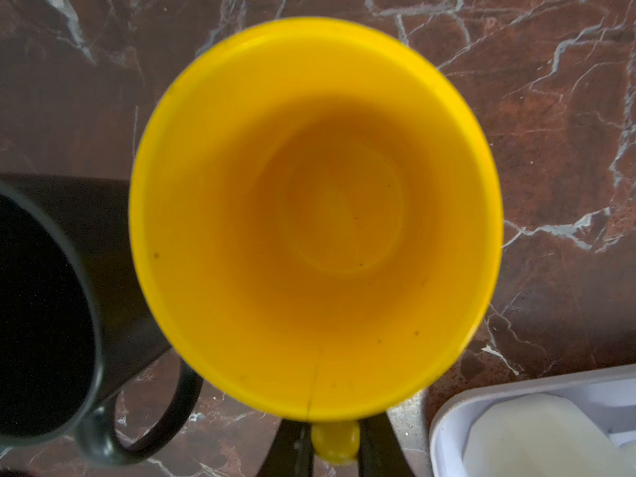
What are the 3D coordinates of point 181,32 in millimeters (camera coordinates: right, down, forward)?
(-79, -112, 162)

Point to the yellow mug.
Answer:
(316, 207)

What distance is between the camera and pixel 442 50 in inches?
5.47

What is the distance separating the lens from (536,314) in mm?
149

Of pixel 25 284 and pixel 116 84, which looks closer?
pixel 25 284

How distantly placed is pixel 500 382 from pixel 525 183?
0.114 meters

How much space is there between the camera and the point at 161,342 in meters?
0.110

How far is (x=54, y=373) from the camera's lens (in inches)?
4.51

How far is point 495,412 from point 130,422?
256 mm

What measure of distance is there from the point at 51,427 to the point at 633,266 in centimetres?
26.9

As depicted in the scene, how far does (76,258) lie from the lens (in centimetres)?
7.9

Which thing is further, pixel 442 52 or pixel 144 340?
pixel 442 52

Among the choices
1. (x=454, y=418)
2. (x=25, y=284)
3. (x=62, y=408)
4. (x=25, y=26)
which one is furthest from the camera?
(x=25, y=26)

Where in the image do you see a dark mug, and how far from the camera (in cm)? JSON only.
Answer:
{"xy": [19, 309], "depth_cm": 12.4}

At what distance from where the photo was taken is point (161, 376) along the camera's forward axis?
0.201 metres

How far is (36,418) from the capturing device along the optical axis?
0.098m

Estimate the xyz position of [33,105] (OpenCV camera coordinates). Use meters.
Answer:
(-0.181, -0.080, 0.186)

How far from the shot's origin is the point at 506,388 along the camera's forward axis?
0.477ft

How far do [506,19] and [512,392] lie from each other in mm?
189
